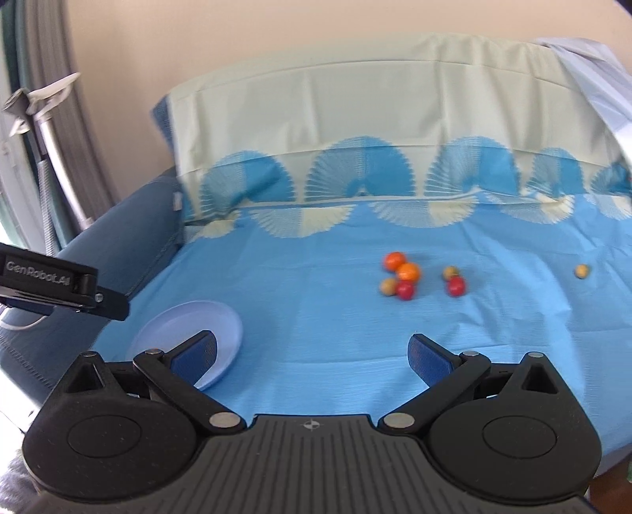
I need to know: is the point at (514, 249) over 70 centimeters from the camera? No
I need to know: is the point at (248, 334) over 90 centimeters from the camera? No
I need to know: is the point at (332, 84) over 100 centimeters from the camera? No
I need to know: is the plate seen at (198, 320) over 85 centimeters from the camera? No
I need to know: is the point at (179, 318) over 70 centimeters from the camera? No
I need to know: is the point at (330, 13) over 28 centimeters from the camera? Yes
